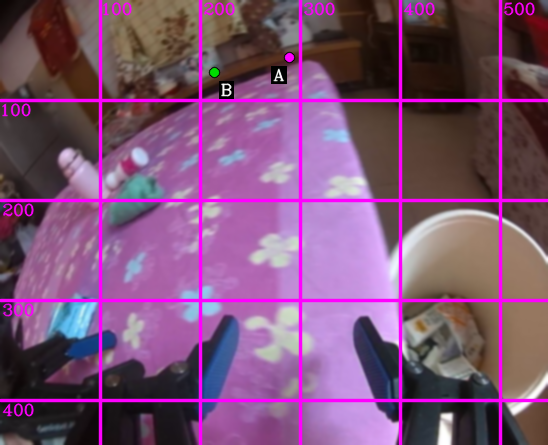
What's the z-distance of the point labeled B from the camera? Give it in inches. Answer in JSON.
{"estimate_in": 52.6}

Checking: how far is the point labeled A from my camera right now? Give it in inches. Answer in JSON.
{"estimate_in": 45.0}

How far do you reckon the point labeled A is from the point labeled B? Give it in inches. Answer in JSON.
{"estimate_in": 20.1}

